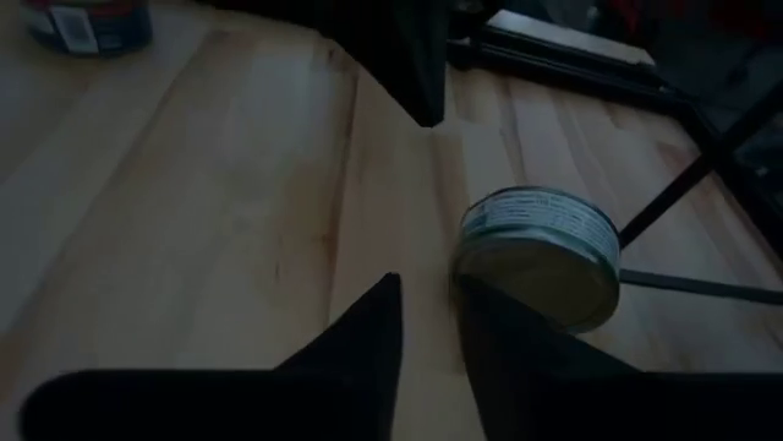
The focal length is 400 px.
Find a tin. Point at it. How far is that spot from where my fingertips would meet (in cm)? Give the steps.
Where the fingertips would meet: at (432, 290), depth ≈ 10.9 cm
Tin: at (537, 250), depth ≈ 17.9 cm
Forward = object depth − fingertip depth = 17.9 − 10.9 = 7.0 cm
Right of the fingertips ≈ 5.4 cm
Down from the fingertips ≈ -0.6 cm
Distance = √(forward² + right² + down²) = √(7.0² + 5.4² + (-0.6)²) = 8.9 cm
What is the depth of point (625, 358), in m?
0.242
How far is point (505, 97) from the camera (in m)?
0.407
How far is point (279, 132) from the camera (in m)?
0.293
